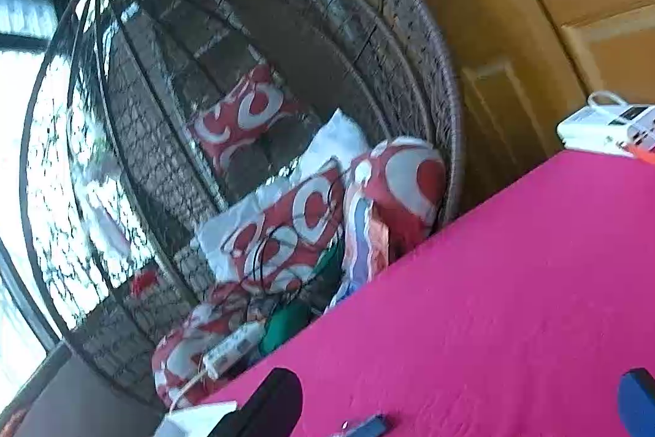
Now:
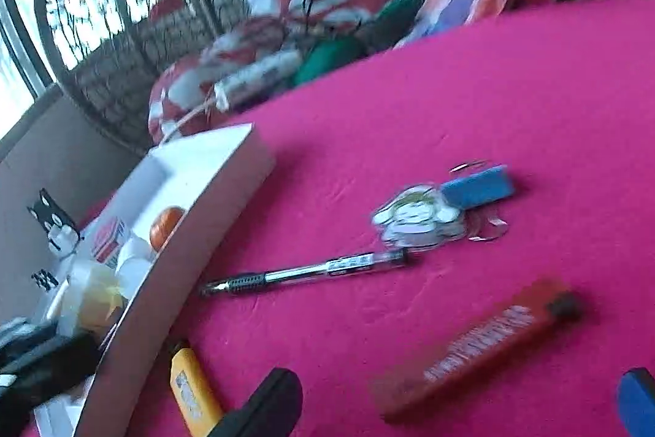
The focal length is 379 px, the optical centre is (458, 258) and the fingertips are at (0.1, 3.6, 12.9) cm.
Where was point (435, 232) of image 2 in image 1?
out of view
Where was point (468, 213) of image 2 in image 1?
out of view
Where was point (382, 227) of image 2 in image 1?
out of view
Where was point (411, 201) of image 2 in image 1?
out of view
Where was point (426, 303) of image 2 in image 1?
out of view
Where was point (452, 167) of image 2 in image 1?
[349, 422]
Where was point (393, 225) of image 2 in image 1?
out of view
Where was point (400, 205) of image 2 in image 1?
out of view
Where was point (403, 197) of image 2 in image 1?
out of view
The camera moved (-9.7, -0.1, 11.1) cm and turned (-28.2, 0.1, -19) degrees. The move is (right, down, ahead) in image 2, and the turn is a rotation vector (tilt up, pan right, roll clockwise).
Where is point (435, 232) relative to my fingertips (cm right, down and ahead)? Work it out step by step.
Same point in image 1: out of view, so can't triangulate
Estimated depth ≈ 16.8 cm
Right of the camera = (x - centre x) × depth / focal length = (435 - 458) × 16.8 / 379 = -1.0 cm
Down from the camera = (y - centre y) × depth / focal length = (232 - 258) × 16.8 / 379 = -1.2 cm
Offset = (right, down, depth) - fingertips = (-1.0, -1.2, 16.8) - (0.1, 3.6, 12.9) = (-1.1, -4.8, 3.9) cm
Would closing now pinch that exact spot? no
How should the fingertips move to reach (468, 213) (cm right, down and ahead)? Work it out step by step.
Same point in image 1: out of view, so can't triangulate
Estimated depth ≈ 17.9 cm
Right of the camera = (x - centre x) × depth / focal length = (468 - 458) × 17.9 / 379 = 0.5 cm
Down from the camera = (y - centre y) × depth / focal length = (213 - 258) × 17.9 / 379 = -2.1 cm
Offset = (right, down, depth) - fingertips = (0.5, -2.1, 17.9) - (0.1, 3.6, 12.9) = (0.4, -5.7, 5.0) cm
Would closing now pinch that exact spot? no
